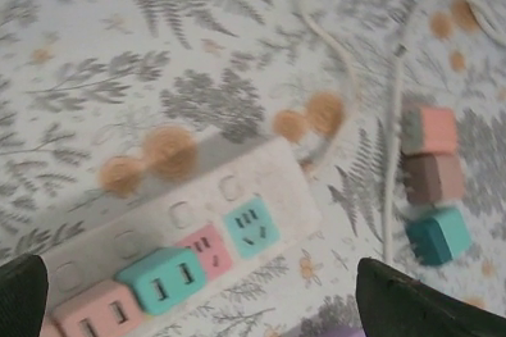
Which way should the gripper drift, right or left, to bump into the blue outlet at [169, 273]?
Answer:
left
For a narrow frame that holds only half the photo, left or right, which half should go in so the blue outlet is excluded?
Answer:
right
